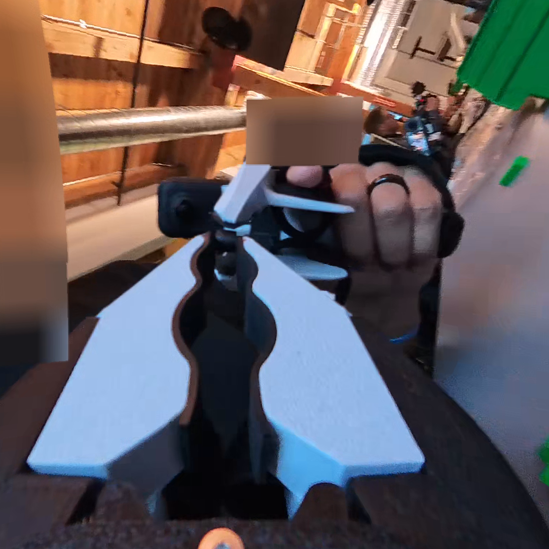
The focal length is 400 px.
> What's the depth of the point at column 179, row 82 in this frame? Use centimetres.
roughly 415.0 cm
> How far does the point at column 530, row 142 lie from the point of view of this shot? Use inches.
roughly 18.4 in
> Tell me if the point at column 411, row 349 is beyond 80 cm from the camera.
nope
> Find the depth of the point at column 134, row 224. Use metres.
roughly 3.415 m
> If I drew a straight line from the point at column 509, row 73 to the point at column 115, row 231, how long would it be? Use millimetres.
roughly 3190 mm
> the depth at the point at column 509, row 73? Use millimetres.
roughly 458 mm
